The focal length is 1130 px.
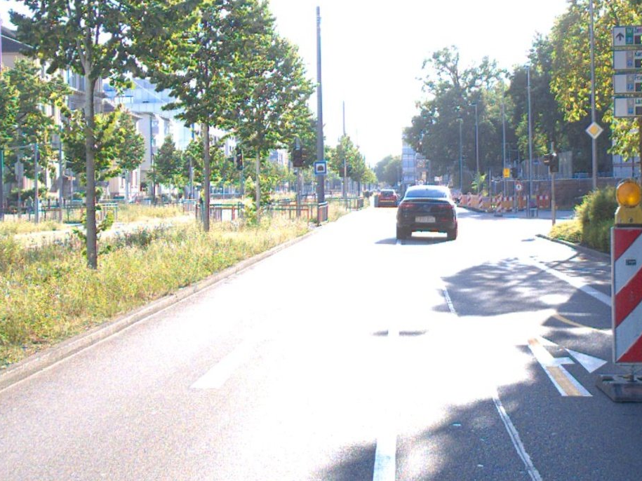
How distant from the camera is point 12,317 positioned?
10.9 meters

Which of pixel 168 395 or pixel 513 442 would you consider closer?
pixel 513 442

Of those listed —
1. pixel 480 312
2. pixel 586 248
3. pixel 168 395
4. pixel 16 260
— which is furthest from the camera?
pixel 586 248

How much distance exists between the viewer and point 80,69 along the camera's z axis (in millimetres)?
17706

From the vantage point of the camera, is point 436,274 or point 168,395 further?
point 436,274

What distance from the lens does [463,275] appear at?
21266 millimetres

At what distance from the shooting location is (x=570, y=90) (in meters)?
39.2

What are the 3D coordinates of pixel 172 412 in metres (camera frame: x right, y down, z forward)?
(-1.05, 1.16, 8.15)

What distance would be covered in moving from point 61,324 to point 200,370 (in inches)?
109

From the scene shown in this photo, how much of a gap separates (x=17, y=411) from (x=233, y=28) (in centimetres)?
1937

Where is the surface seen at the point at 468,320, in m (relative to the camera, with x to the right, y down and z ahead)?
(1.82, 0.93, 14.01)

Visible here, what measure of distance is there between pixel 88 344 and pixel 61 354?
916 millimetres

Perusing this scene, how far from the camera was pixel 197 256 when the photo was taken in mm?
21239

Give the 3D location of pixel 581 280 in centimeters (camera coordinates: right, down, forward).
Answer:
(463, 68, 2001)

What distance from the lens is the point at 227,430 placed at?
7.57m

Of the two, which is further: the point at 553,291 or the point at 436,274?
the point at 436,274

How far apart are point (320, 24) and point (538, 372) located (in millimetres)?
45461

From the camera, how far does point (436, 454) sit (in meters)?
6.72

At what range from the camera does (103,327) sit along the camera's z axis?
12.2m

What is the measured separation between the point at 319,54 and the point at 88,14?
38.1 m

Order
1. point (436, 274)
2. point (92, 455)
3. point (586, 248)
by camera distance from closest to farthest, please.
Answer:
1. point (92, 455)
2. point (436, 274)
3. point (586, 248)

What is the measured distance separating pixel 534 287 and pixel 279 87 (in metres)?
19.3

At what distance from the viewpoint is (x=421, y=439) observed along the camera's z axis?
23.8 ft
